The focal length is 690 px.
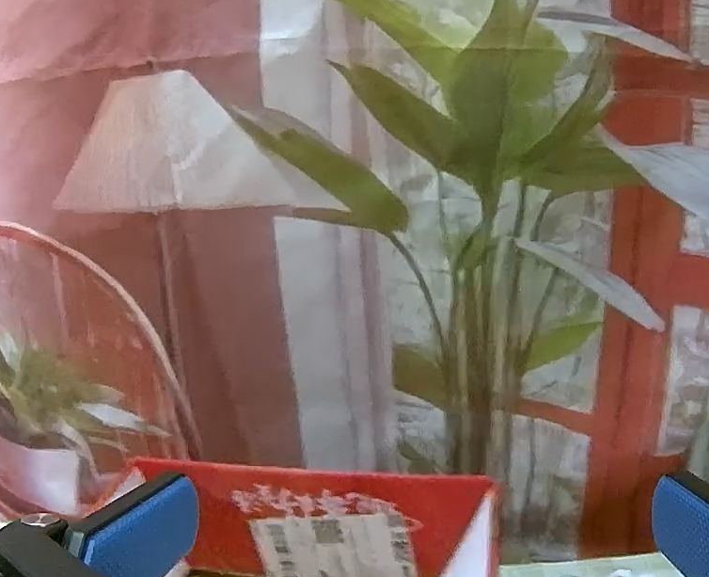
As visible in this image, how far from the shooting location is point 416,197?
587 millimetres

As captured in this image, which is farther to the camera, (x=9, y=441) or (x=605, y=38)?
(x=9, y=441)

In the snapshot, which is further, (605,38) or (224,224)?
(224,224)

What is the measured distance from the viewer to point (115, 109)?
603mm

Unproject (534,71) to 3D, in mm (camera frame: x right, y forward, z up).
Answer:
(140, 526, 174)

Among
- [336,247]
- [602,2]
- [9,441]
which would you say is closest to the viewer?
[602,2]

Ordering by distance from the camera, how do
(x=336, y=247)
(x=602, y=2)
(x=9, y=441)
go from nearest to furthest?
(x=602, y=2), (x=336, y=247), (x=9, y=441)

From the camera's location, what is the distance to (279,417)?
0.682m

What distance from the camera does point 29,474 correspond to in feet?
2.539

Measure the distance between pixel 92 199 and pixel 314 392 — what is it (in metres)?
0.284

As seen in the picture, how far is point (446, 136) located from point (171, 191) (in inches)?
9.75

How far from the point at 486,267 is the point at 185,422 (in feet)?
1.116

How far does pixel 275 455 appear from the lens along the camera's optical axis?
698 millimetres

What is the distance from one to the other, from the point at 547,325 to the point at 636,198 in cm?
13.9

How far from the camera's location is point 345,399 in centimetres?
66.9

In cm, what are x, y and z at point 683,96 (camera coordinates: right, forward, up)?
(25.7, 49.8, 15.5)

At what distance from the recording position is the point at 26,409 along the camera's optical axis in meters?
0.739

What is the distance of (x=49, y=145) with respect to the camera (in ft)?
2.080

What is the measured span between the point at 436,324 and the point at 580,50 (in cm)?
27.1

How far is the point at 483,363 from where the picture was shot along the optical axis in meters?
0.635

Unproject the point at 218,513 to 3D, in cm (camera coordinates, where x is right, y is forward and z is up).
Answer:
(-11.9, 57.4, -19.1)

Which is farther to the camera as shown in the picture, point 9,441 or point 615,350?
point 9,441

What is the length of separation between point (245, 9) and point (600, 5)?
0.944 feet
